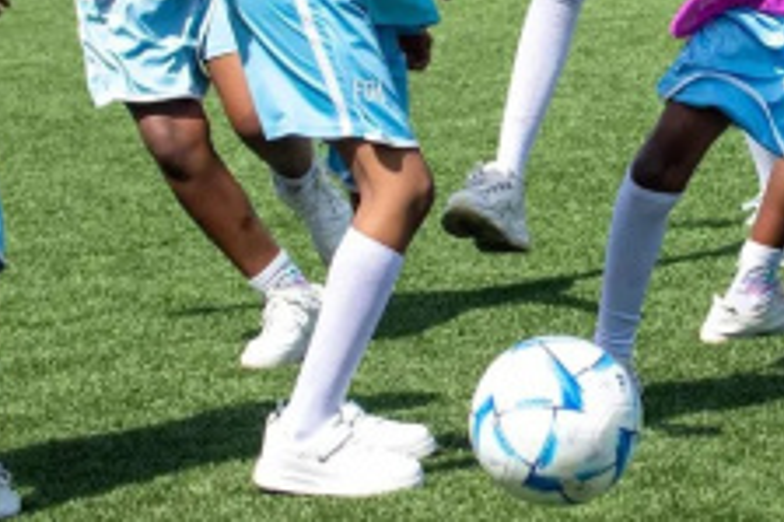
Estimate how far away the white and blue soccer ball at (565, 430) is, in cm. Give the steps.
Endpoints: (467, 419), (642, 419)
Physical size ≈ 28.8 cm
Apparent size = 642 - 467 = 175 px
Focal length ≈ 3110 px
Distance from the camera = focal length · physical size / apparent size = 3110 · 28.8 / 175 = 511.8 cm
